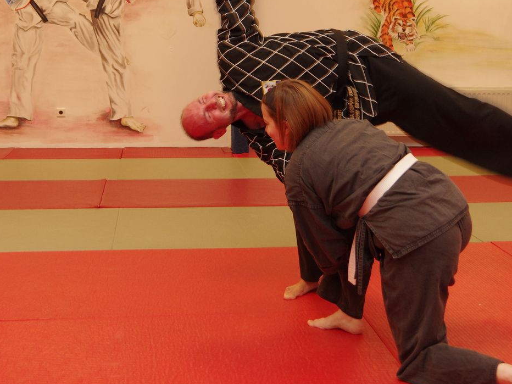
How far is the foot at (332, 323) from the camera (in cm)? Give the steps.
Edges: (307, 321), (363, 329)
Real size ~ 22.1 cm
Apparent size = sqrt((363 - 307)**2 + (329 - 321)**2) = 57 px
Focal length ~ 790 px
Distance = focal length * real size / apparent size = 790 * 22.1 / 57 = 306.3 cm
